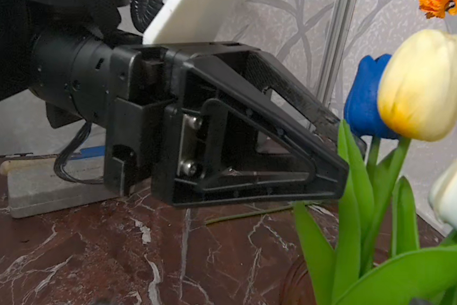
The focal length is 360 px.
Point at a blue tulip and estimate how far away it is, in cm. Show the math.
Position in the image: (365, 121)
Opposite edges: (364, 57), (372, 136)
Apparent span = √((372 - 364)² + (136 - 57)²) = 79 px
Real span ≈ 3.7 cm
Depth = focal length · real span / apparent span = 360 · 3.7 / 79 = 16.9 cm
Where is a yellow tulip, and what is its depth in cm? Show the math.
Position in the image: (426, 71)
Opposite edges: (414, 138), (429, 29)
Apparent span = √((429 - 414)² + (138 - 29)²) = 110 px
Real span ≈ 4.5 cm
Depth = focal length · real span / apparent span = 360 · 4.5 / 110 = 14.7 cm
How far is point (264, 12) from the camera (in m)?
0.791
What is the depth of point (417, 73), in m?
0.152
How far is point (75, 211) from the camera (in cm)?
50.9
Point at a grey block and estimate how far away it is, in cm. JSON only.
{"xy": [39, 192], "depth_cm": 48.4}
